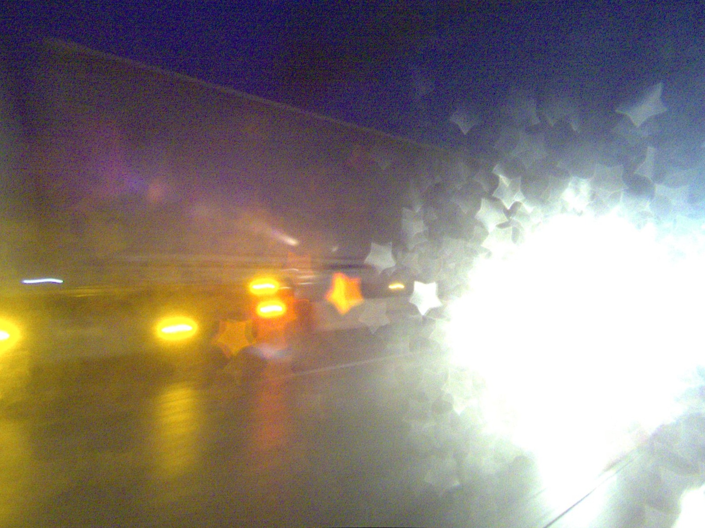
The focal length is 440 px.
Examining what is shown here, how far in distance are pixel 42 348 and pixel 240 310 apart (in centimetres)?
238

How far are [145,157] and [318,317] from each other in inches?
135

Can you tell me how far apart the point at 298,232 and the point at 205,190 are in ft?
5.28

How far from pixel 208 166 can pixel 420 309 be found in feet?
16.4

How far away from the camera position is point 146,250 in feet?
19.1

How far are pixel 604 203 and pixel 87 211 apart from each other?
15.1m

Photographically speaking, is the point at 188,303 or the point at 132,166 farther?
the point at 188,303

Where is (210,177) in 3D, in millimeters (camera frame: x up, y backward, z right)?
(1208, -6397, -2034)

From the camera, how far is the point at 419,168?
360 inches

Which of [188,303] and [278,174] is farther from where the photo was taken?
[278,174]

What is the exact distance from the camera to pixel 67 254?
5.41 meters

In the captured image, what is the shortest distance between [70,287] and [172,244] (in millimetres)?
1244

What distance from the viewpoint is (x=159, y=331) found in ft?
19.7

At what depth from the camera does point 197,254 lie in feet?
20.5

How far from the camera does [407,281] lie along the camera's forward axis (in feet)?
29.4

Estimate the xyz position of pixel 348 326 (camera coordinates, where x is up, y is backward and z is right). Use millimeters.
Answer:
(-1100, -8011, -58)

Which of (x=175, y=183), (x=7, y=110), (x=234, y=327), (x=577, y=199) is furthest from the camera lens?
(x=577, y=199)

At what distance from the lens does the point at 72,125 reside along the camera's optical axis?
5.42 meters

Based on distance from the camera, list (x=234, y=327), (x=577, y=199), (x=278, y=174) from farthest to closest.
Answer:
(x=577, y=199) → (x=278, y=174) → (x=234, y=327)

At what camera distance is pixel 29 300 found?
205 inches

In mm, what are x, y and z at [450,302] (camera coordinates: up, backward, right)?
(-840, -9683, 2205)

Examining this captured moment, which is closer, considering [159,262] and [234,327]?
[159,262]

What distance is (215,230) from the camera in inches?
253
